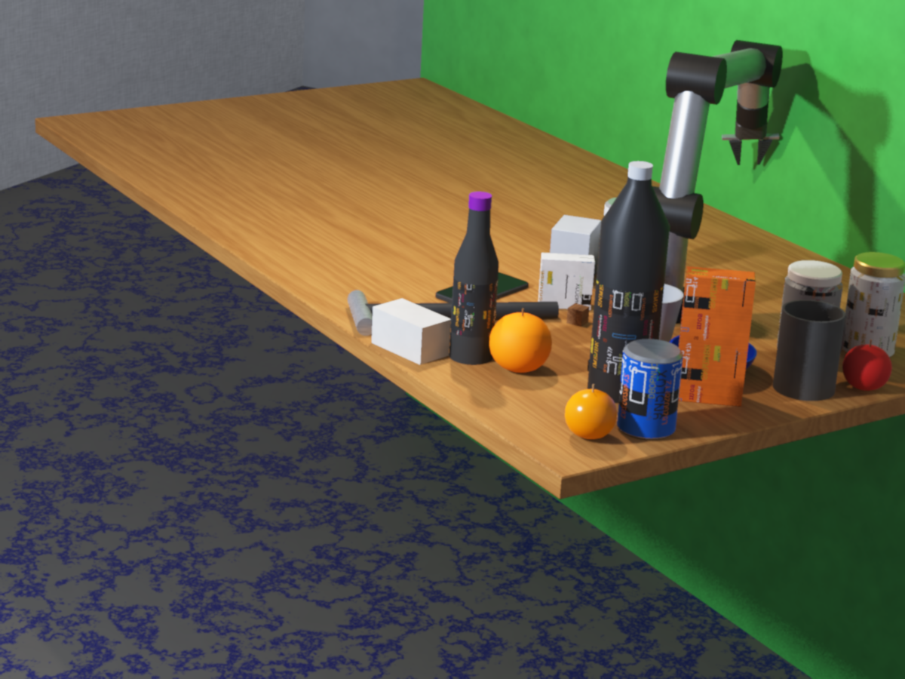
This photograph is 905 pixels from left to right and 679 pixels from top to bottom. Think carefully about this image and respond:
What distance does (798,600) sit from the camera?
3.278 m

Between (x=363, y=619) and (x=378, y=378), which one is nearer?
(x=363, y=619)

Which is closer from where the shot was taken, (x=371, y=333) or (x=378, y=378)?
(x=371, y=333)

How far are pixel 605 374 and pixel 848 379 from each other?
13.46 inches

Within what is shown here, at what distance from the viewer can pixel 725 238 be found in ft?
10.330

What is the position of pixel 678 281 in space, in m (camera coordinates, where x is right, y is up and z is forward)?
(0.326, 0.083, 2.765)

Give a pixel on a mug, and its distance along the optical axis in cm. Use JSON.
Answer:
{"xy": [808, 349], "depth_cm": 250.6}

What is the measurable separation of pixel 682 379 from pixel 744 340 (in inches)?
3.78

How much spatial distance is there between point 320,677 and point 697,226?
1.031m

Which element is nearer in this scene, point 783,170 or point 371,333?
point 371,333

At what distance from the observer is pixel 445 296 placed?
2.805 m

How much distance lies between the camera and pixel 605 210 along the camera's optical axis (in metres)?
2.889

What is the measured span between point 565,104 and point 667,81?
3.019ft

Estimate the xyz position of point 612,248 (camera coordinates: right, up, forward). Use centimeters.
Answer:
(20.2, 11.5, 242.6)

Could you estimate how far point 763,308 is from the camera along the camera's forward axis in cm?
284.8

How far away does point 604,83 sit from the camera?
138.12 inches

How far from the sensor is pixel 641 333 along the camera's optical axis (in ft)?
8.068

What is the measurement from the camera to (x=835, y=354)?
252.1 centimetres
